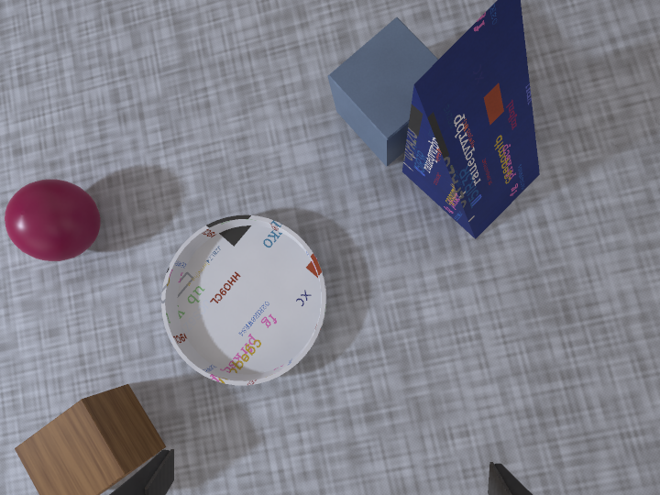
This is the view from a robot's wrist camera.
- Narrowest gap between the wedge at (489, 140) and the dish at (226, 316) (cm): 6.3 centimetres
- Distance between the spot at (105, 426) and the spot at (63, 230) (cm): 9.6 centimetres
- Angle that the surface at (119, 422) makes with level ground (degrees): 90 degrees
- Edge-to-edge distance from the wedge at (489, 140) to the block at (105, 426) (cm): 18.6 centimetres
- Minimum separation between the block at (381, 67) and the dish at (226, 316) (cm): 5.8 centimetres
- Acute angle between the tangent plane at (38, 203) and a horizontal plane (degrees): 22 degrees
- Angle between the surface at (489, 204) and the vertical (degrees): 27 degrees
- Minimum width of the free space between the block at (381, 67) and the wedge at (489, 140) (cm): 0.4 centimetres
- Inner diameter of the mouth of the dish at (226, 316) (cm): 8.1 centimetres
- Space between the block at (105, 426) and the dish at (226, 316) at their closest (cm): 3.8 centimetres
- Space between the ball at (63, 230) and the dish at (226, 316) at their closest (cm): 4.4 centimetres
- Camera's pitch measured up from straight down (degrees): 9 degrees
